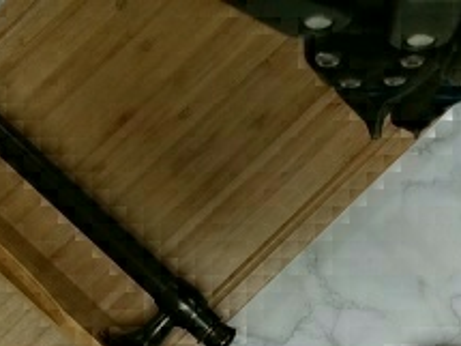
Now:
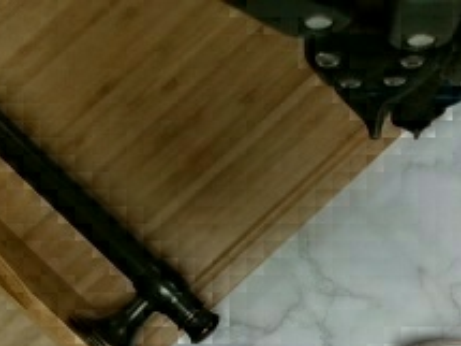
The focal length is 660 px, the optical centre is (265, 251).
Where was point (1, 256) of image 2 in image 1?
[34, 278]
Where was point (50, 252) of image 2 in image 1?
[76, 271]
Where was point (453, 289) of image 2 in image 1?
[453, 299]
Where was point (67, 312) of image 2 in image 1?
[97, 327]
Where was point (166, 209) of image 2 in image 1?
[183, 229]
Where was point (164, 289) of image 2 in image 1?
[183, 304]
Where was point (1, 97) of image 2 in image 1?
[28, 128]
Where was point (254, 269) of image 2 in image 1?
[266, 284]
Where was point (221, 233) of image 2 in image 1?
[235, 251]
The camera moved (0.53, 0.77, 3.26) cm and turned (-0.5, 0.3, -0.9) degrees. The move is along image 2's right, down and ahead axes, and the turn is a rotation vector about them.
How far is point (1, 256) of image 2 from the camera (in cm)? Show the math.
Match in image 1: (34, 278)
Lens distortion: small
With the camera's turn undone = (34, 278) rotated by (0.5, -0.3, 0.9) degrees = (30, 269)
Parallax in x = 30 - 1 = 29 px
Pixels from centre = 30 - 265 = -235 px
Depth = (focal length * move right - pixels from centre * move ahead) / parallax = (660 * 0.53 - (-235) * 3.26) / 29 = (349.8 - (-766.1)) / 29 = 1115.9 / 29 = 38.5 cm
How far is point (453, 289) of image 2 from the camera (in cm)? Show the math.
Match in image 1: (453, 299)
Lens distortion: small
With the camera's turn undone = (453, 299) rotated by (0.5, -0.3, 0.9) degrees = (448, 296)
Parallax in y = 296 - 289 = 7 px, too small to triangulate
Depth by eye ≈ 49.7 cm
